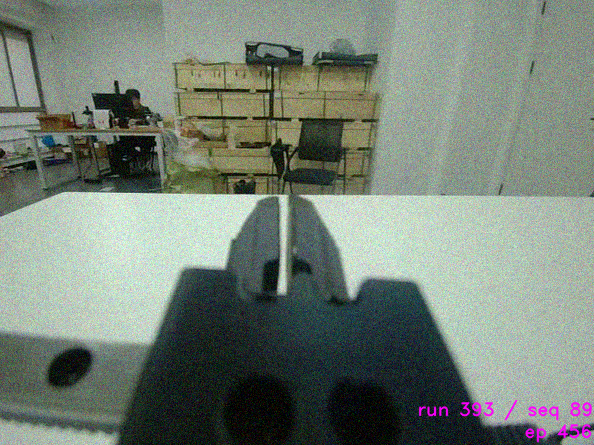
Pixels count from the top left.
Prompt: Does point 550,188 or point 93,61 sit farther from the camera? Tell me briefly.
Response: Point 93,61, by depth.

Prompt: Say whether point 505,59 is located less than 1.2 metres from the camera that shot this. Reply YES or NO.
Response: NO

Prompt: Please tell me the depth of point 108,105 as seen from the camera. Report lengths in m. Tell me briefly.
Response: Roughly 2.56 metres.

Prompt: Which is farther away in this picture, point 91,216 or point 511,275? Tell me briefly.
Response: The more distant is point 91,216.

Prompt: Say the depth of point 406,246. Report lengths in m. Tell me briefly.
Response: About 0.36 metres from the camera.

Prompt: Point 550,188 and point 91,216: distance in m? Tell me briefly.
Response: I'd say 2.29 metres.

